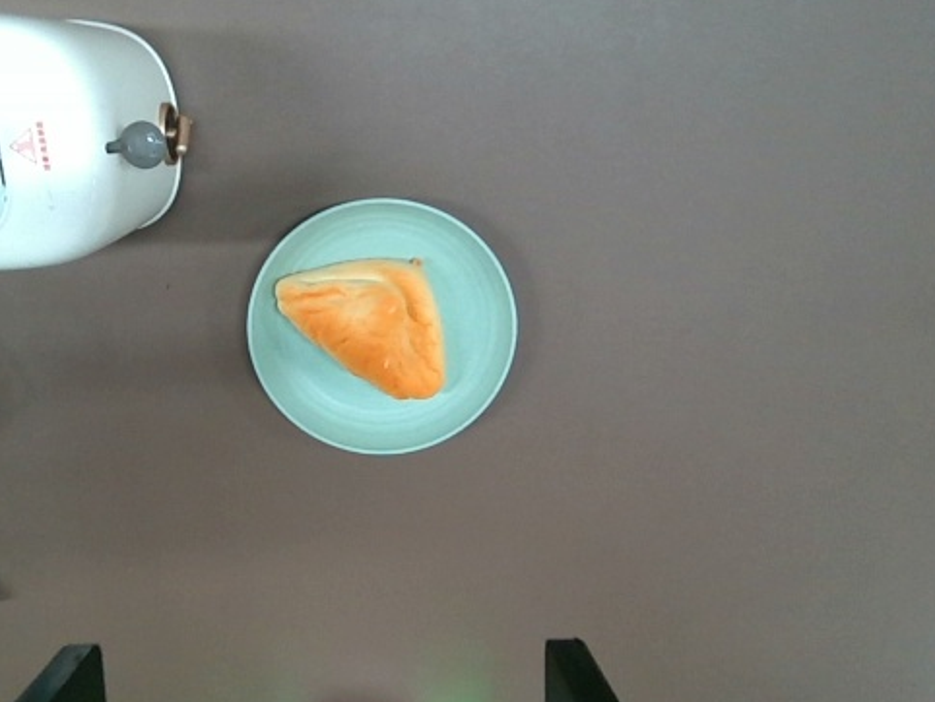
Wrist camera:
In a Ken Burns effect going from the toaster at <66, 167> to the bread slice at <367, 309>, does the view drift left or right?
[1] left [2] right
[2] right
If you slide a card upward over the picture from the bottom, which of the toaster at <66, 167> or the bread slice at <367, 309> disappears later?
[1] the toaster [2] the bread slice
[1] the toaster
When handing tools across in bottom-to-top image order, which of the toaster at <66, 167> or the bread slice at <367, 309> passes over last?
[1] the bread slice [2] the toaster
[2] the toaster
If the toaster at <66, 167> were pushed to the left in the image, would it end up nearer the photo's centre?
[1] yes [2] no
[2] no
